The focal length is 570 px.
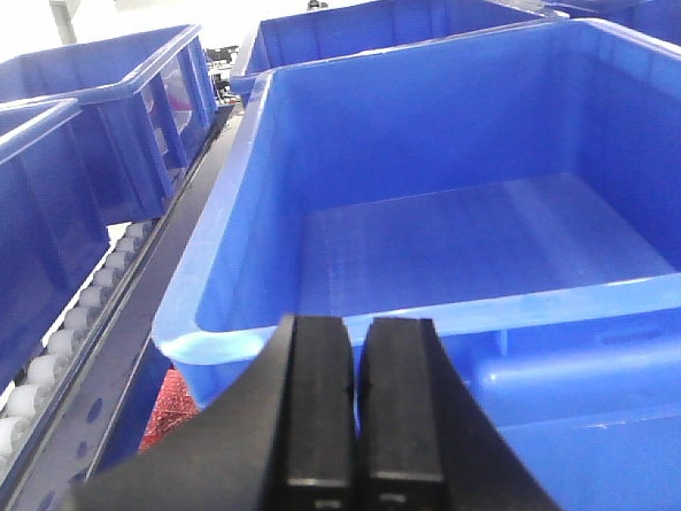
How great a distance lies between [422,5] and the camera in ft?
3.00

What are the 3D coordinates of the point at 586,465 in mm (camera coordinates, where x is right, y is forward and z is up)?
(93, 221, -80)

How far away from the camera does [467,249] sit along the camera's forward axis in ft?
1.69

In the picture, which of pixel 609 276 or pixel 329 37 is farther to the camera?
pixel 329 37

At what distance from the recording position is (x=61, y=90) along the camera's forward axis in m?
0.94

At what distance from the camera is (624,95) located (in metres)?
0.47

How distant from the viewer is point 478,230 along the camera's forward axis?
541 millimetres

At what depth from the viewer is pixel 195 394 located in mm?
212

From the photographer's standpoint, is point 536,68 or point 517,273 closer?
point 517,273

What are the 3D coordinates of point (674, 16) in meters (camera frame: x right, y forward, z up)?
(0.379, 0.636, 0.271)

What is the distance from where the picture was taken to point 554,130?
0.58m

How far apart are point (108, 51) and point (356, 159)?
1.857 feet

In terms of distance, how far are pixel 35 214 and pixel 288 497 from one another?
20.08 inches

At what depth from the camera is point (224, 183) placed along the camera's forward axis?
330 mm

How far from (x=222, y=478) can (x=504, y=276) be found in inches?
16.91

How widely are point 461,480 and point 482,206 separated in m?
0.53

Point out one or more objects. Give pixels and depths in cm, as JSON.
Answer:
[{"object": "large empty blue bin", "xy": [443, 255], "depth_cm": 51.4}]

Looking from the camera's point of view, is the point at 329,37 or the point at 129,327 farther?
the point at 329,37
